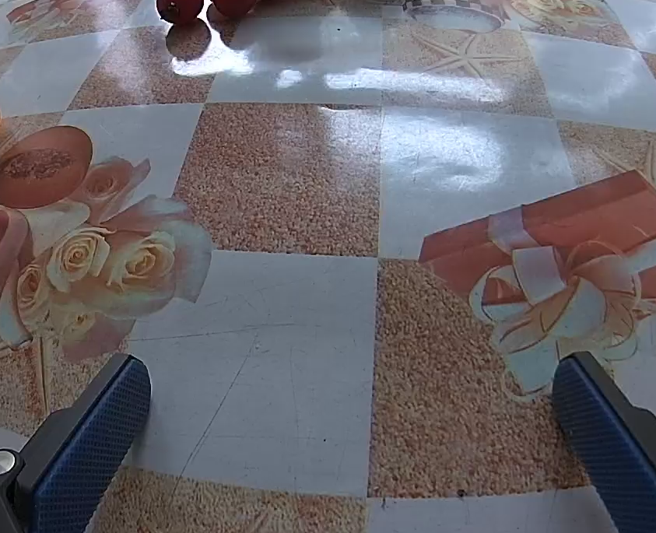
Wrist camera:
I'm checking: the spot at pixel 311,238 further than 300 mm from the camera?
no
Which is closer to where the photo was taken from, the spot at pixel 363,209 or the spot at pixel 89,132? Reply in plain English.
Closer: the spot at pixel 363,209
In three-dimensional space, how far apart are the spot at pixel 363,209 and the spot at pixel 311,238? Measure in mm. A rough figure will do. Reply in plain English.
About 18 mm, straight-line.
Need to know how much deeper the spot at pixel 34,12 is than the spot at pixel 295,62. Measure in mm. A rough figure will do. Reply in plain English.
by 51 mm
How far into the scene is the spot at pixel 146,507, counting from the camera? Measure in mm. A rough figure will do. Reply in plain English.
Somewhere near 101 mm.
